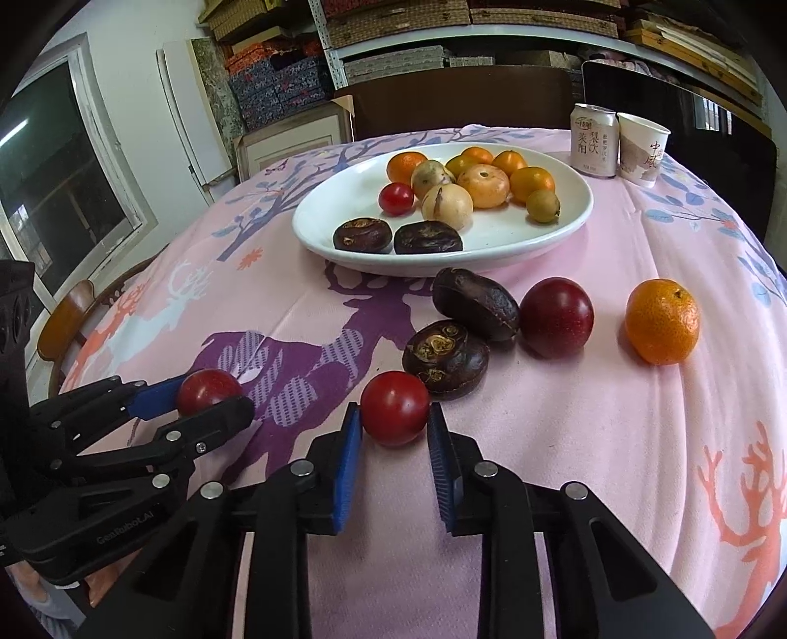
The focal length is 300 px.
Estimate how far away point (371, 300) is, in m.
0.194
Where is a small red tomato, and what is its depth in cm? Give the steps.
Position in the image: (394, 402)
Edge pixels: (394, 371), (394, 446)
Apparent size = 446 - 371 = 75 px
Physical size ≈ 3.0 cm
Distance from the camera = focal length × physical size / apparent size = 300 × 3.0 / 75 = 12.0 cm
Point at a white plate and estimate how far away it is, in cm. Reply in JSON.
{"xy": [501, 236], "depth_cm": 20.4}
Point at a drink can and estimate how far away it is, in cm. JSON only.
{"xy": [594, 125], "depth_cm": 22.7}
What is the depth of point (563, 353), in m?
0.129
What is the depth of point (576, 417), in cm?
11.7
